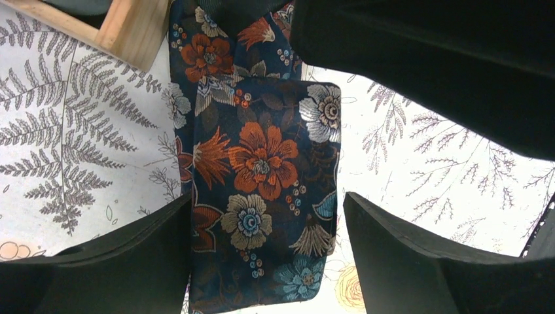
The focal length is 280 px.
The z-distance from the camera to pixel (493,189) is 0.202 m.
The z-distance from the camera to pixel (465,269) is 0.054 m.
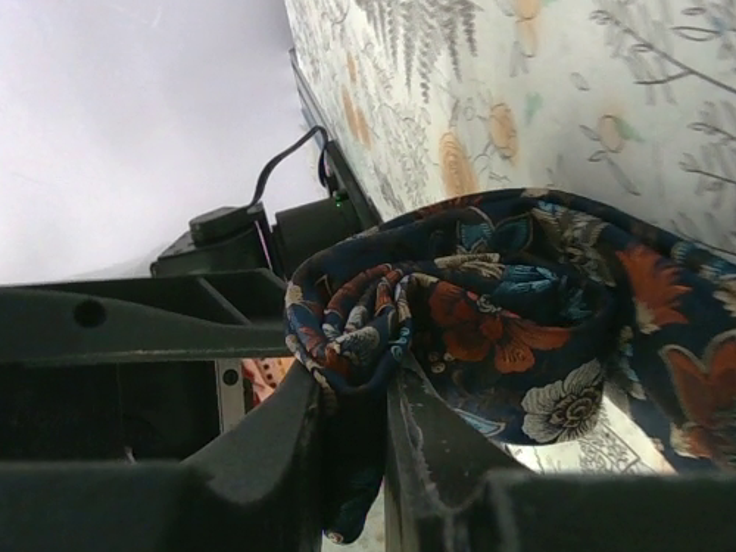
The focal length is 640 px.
The z-distance from the camera to pixel (46,59) is 0.645 m.
The z-distance from the camera to pixel (639,389) is 0.134 m.
